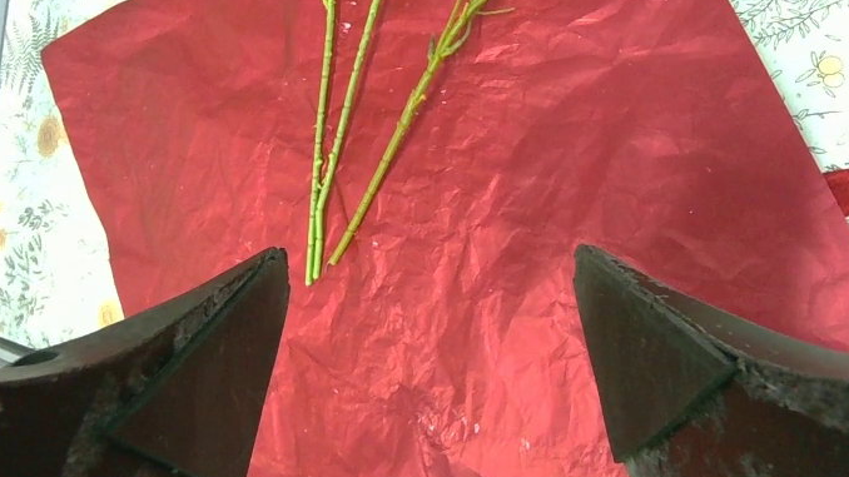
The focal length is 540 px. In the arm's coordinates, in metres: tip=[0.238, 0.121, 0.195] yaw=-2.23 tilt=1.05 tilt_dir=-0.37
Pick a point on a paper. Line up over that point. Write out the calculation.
Paper: pixel (606, 135)
Going straight down, the gripper lands at: (582, 252)
Offset right in the image ≈ 0.016 m
Offset up in the image ≈ 0.067 m
Image right, in the arm's axes = (cos(yaw), sin(yaw)) = (cos(-2.23), sin(-2.23)) = (-0.612, -0.790)
Image up, in the arm's axes = (-sin(yaw), cos(yaw)) = (0.790, -0.612)
Move = offset right * image right + offset up * image up = 0.016 * (-0.612, -0.790) + 0.067 * (0.790, -0.612) = (0.043, -0.054) m
Target = tip + move = (0.238, 0.121) + (0.043, -0.054) = (0.281, 0.067) m
Distance to move = sqrt(0.043^2 + (-0.054)^2) = 0.069 m
Lined up to begin with (within 0.02 m)? 0.069 >= 0.02, so no
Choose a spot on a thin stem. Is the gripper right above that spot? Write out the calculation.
Thin stem: pixel (348, 97)
Going straight down, the gripper lands at: (582, 252)
Offset right in the image ≈ -0.156 m
Offset up in the image ≈ 0.110 m
Image right, in the arm's axes = (cos(yaw), sin(yaw)) = (cos(-2.23), sin(-2.23)) = (-0.612, -0.790)
Image up, in the arm's axes = (-sin(yaw), cos(yaw)) = (0.790, -0.612)
Move = offset right * image right + offset up * image up = -0.156 * (-0.612, -0.790) + 0.110 * (0.790, -0.612) = (0.182, 0.056) m
Target = tip + move = (0.238, 0.121) + (0.182, 0.056) = (0.420, 0.177) m
Distance to move = sqrt(0.182^2 + 0.056^2) = 0.190 m
Lined up (within 0.02 m)? 0.190 >= 0.02, so no
